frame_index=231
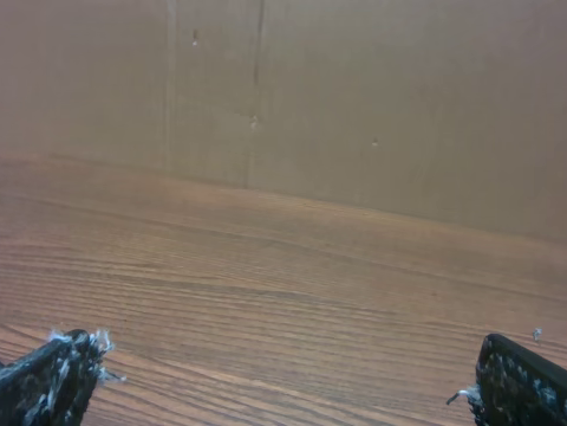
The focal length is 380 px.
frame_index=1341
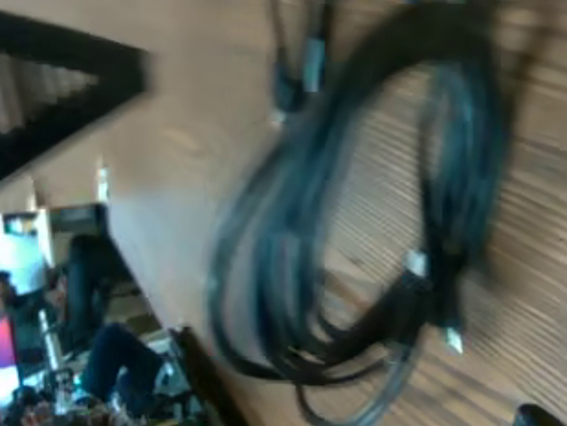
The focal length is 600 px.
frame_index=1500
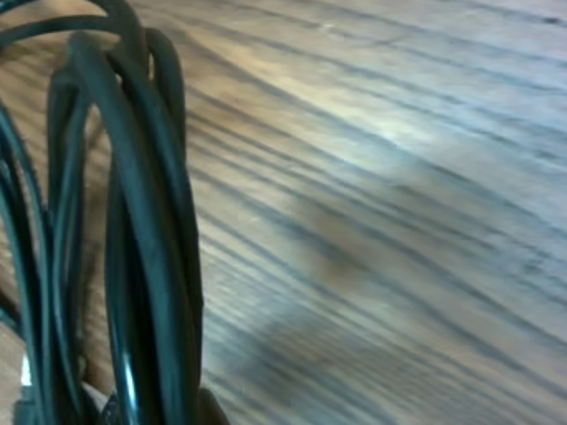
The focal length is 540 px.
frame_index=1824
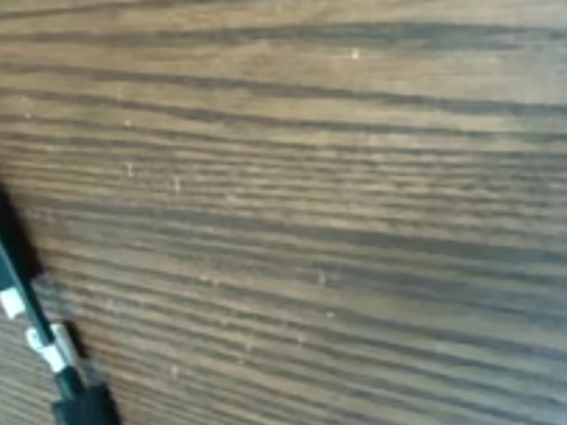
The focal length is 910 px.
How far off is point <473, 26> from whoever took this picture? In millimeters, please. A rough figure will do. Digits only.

136

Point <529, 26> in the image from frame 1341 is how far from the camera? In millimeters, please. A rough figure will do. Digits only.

185

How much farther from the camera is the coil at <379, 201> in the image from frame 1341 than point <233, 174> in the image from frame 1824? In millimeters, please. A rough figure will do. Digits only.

104

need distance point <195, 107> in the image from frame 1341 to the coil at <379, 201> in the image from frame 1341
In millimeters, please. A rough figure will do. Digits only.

263

